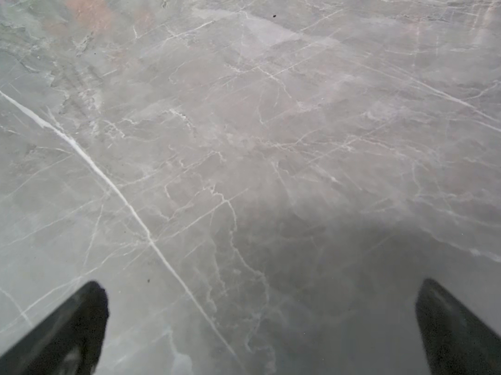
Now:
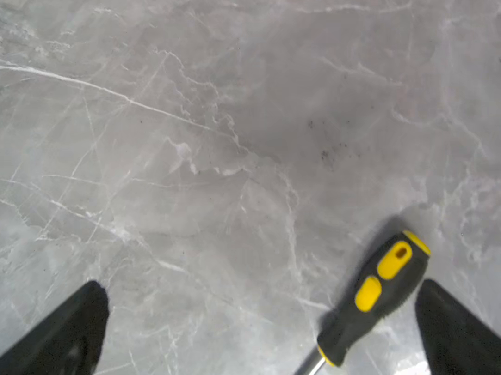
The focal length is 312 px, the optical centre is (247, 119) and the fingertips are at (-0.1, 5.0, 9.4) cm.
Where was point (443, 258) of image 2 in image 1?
out of view
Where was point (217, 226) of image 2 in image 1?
out of view
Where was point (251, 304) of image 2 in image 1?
out of view
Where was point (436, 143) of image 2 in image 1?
out of view
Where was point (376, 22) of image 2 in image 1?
out of view
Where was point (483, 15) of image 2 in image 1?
out of view
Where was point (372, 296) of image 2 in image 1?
out of view
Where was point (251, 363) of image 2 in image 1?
out of view
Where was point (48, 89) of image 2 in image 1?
[74, 174]
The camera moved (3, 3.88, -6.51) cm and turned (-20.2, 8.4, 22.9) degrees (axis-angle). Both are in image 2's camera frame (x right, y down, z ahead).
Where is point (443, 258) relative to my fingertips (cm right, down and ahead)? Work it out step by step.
Same point in image 1: out of view, so can't triangulate
Estimated depth ≈ 18.5 cm
Right of the camera ≈ 11.6 cm
Down from the camera ≈ 7.7 cm
From the fingertips = (right, down, depth) - fingertips = (11.6, 7.7, 18.5) - (-0.1, 5.0, 9.4) = (11.7, 2.7, 9.1) cm
Between the fingers? no
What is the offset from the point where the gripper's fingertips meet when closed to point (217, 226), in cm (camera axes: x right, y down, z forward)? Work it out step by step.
Same point in image 1: out of view, so can't triangulate
Estimated depth ≈ 21.8 cm
Right of the camera ≈ -2.1 cm
Down from the camera ≈ 7.0 cm
From the fingertips = (right, down, depth) - fingertips = (-2.1, 7.0, 21.8) - (-0.1, 5.0, 9.4) = (-2.0, 2.0, 12.4) cm
Between the fingers? no
